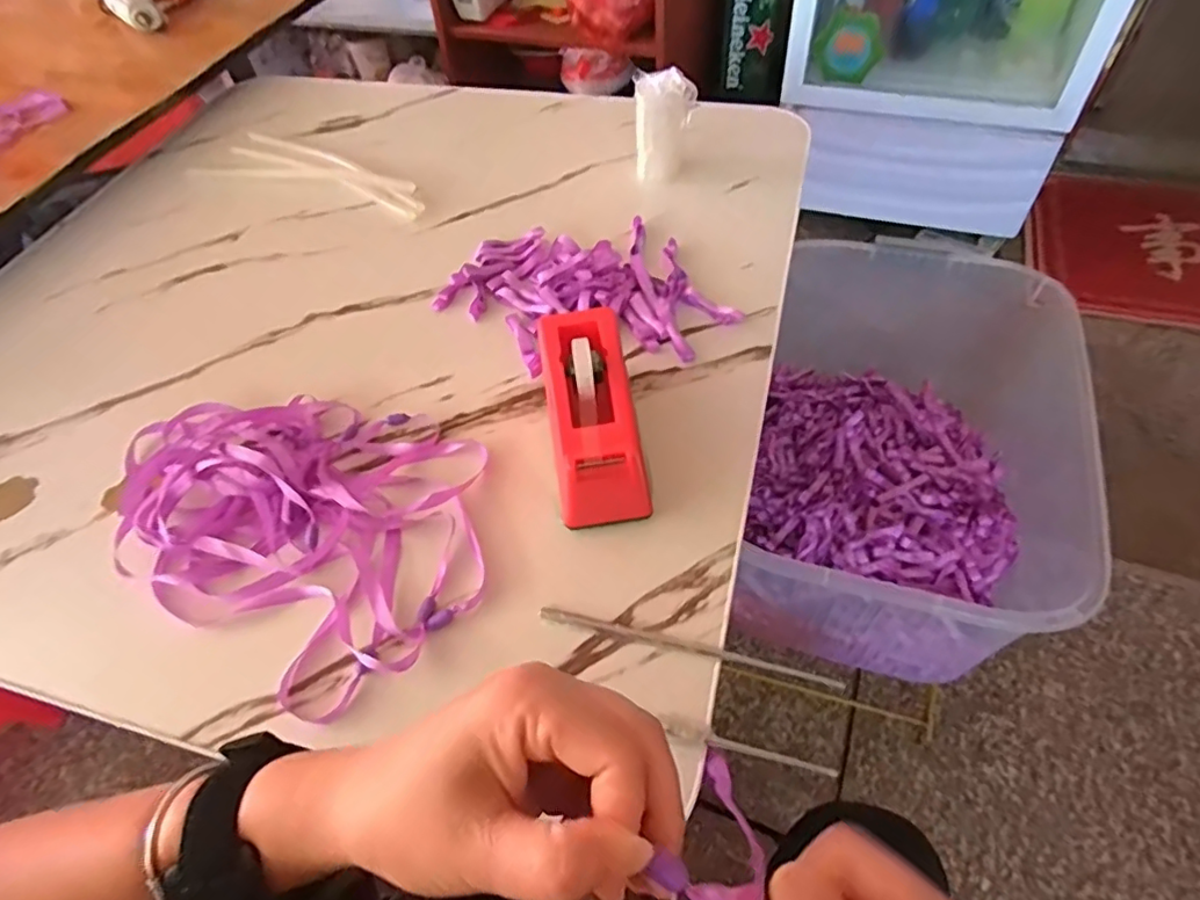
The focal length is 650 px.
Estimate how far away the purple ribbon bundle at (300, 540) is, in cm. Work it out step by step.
Opposite edges: (114, 560), (484, 560)
True size ≈ 26.7 cm
Size in pixels = 484 - 114 = 370 px
Depth = focal length · true size / size in pixels = 650 · 26.7 / 370 = 46.9 cm
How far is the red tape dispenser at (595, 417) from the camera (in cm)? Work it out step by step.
Opposite edges: (576, 312), (609, 524)
True size ≈ 15.3 cm
Size in pixels = √((609 - 576)² + (524 - 312)²) = 215 px
Depth = focal length · true size / size in pixels = 650 · 15.3 / 215 = 46.3 cm
